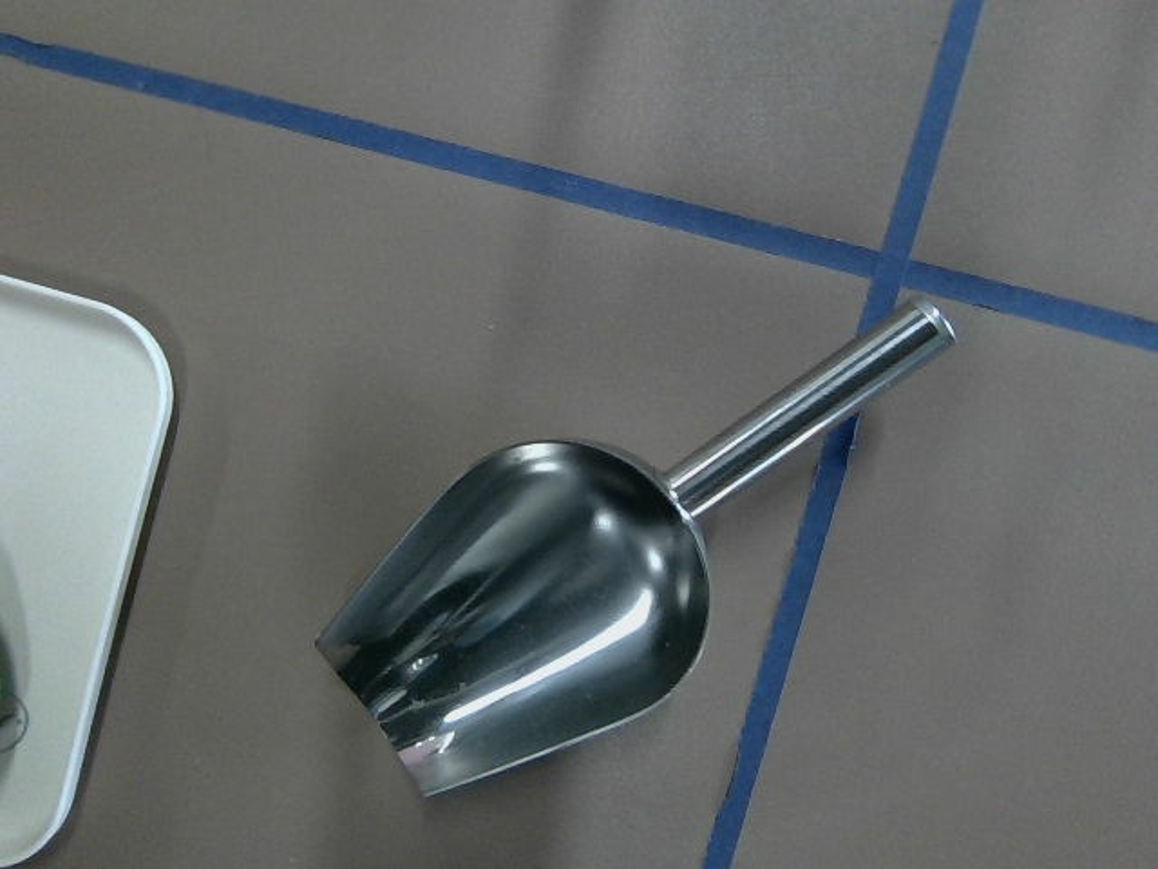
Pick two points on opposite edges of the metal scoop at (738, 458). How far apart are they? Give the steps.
Actual size ~ 23.0 cm
Endpoints: (376, 722), (938, 313)
Size in the image = sqrt((938 - 376)**2 + (722 - 313)**2) = 695 px
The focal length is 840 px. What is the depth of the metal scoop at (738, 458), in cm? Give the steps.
Depth = focal length * actual size / size in the image = 840 * 23.0 / 695 = 27.8 cm
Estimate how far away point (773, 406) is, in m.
0.253
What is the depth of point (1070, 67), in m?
0.287
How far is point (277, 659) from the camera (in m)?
0.318
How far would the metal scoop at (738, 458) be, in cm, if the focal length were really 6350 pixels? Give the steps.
Depth = focal length * actual size / size in the image = 6350 * 23.0 / 695 = 210.1 cm
